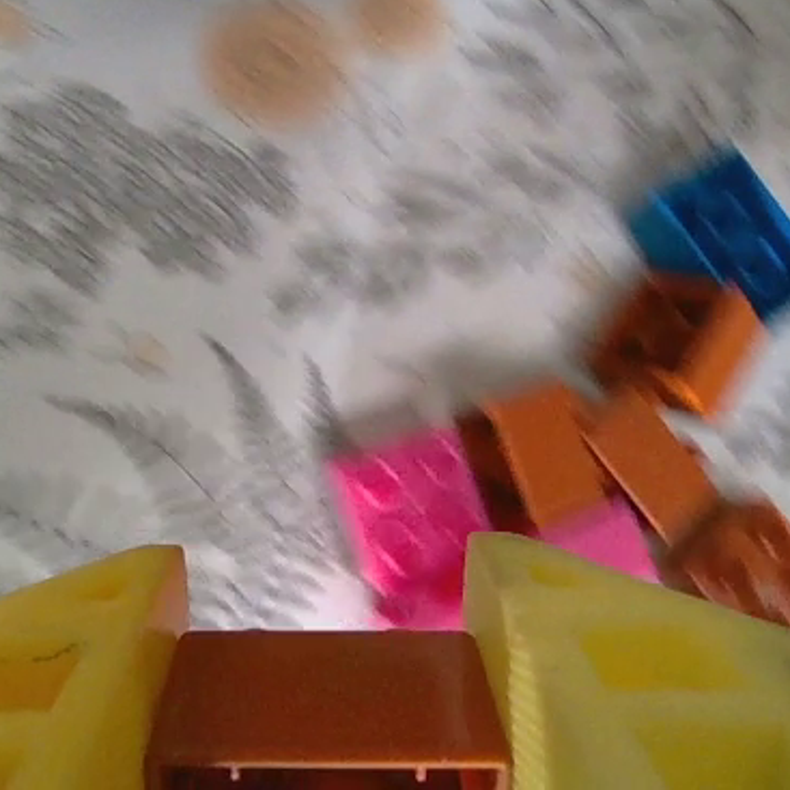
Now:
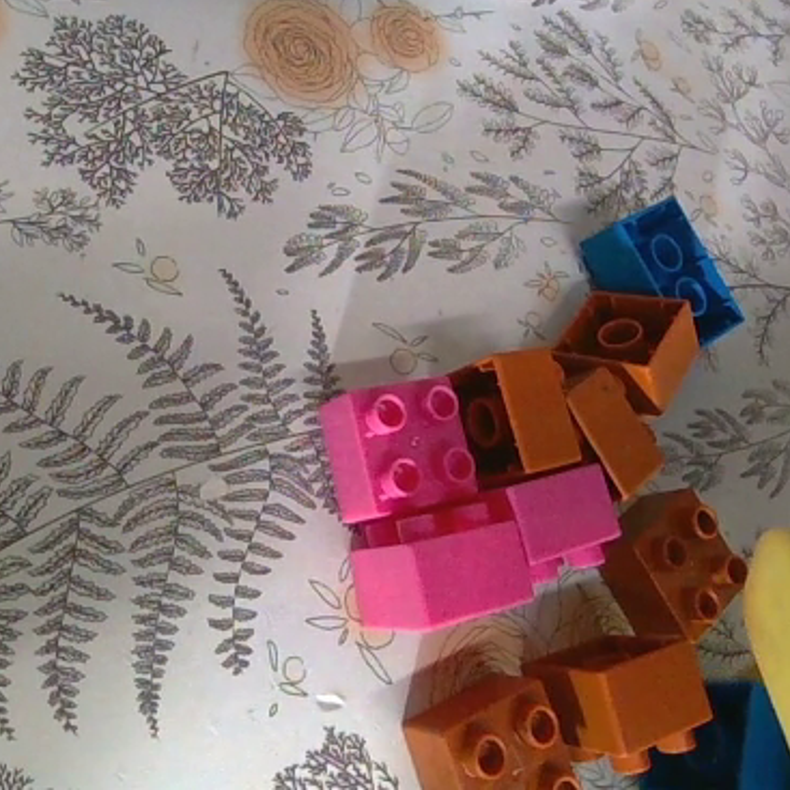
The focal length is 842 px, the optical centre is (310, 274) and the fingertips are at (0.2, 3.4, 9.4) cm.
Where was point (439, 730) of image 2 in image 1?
out of view
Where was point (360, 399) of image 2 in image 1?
[355, 472]
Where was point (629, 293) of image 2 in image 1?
[678, 272]
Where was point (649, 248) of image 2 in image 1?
[697, 217]
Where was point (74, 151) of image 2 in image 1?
[41, 246]
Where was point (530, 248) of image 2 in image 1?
[562, 230]
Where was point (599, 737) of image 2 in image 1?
out of view
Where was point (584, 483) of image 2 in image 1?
[606, 526]
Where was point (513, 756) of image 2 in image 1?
out of view
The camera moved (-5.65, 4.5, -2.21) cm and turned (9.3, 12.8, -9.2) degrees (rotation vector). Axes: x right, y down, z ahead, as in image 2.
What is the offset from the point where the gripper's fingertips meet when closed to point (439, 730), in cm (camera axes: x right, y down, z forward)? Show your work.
Match in image 1: out of view, so can't triangulate
Depth ~ 19.5 cm
Right of the camera = (x - centre x) * depth / focal length = (439 - 310) * 19.5 / 842 = 3.0 cm
Down from the camera = (y - centre y) * depth / focal length = (730 - 274) * 19.5 / 842 = 10.6 cm
Offset = (right, down, depth) - fingertips = (3.0, 10.6, 19.5) - (0.2, 3.4, 9.4) = (2.8, 7.2, 10.1) cm
Would the fingertips close on that exact spot? no
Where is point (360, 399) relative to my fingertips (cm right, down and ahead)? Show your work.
Match in image 1: (355, 472)
Lens distortion: small
Corrected for the turn = (355, 472) rotated by (-9.3, -12.8, 9.2) degrees = (117, 618)
Disparity in x = 117 - 360 = -243 px
Pixels from centre = 117 - 310 = -193 px
Depth = (focal length * move right - pixels from centre * move ahead) / disparity = (842 * (-5.65) - (-193) * (-2.21)) / (-243) = (-4757.3 - 426.53) / (-243) = -5183.83 / (-243) = 21.3 cm
Right of the camera = (x - centre x) * depth / focal length = (360 - 310) * 21.3 / 842 = 1.3 cm
Down from the camera = (y - centre y) * depth / focal length = (399 - 274) * 21.3 / 842 = 3.2 cm
Offset = (right, down, depth) - fingertips = (1.3, 3.2, 21.3) - (0.2, 3.4, 9.4) = (1.1, -0.2, 11.9) cm
Would the fingertips close on that exact spot? no
